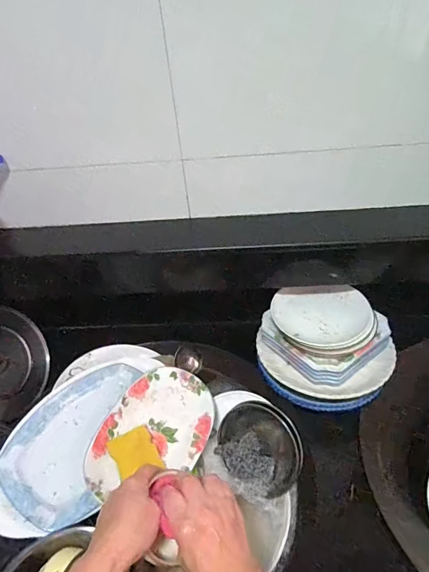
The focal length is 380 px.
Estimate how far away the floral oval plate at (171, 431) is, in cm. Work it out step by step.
Edge pixels: (194, 374), (101, 501)
Physical span ≈ 26.4 cm
Span in the image = sqrt((194 - 101)^2 + (501 - 374)^2) = 157 px
Depth = focal length * physical span / span in the image = 380 * 26.4 / 157 = 63.9 cm
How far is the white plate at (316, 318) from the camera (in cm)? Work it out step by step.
Edge pixels: (271, 318), (374, 315)
Physical span ≈ 19.3 cm
Span in the image = sqrt((374 - 271)^2 + (318 - 315)^2) = 103 px
Depth = focal length * physical span / span in the image = 380 * 19.3 / 103 = 71.2 cm
